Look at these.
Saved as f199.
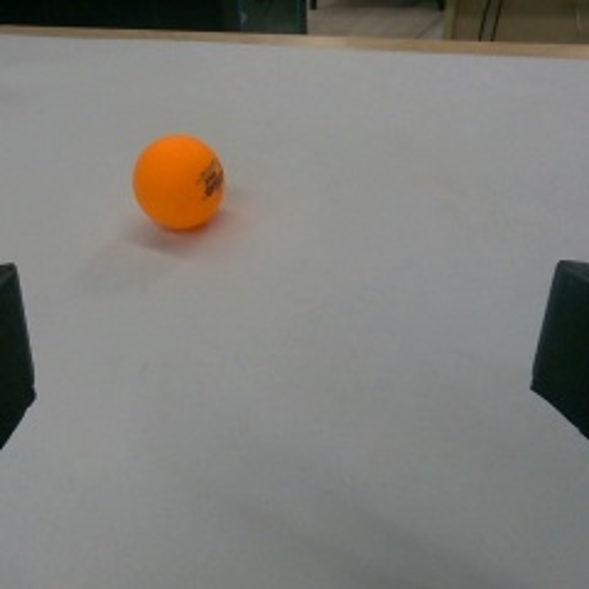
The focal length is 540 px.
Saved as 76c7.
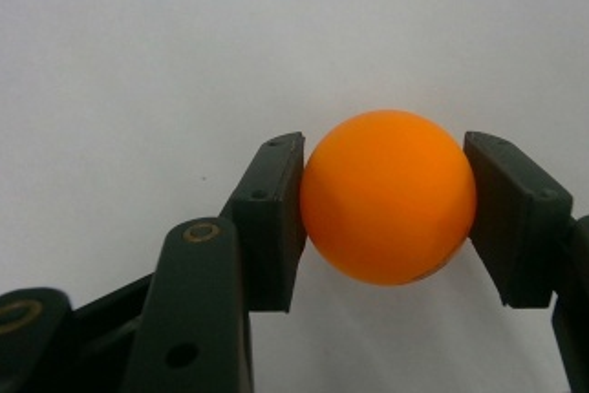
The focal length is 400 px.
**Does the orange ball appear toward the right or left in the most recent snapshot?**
right

